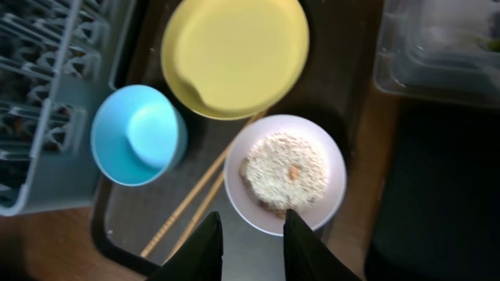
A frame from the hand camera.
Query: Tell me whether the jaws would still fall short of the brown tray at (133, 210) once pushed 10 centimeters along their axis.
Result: Yep
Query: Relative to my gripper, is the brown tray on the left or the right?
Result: left
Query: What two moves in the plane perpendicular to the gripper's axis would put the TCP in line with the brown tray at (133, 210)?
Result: Left: 15.8 centimeters, then down: 16.0 centimeters
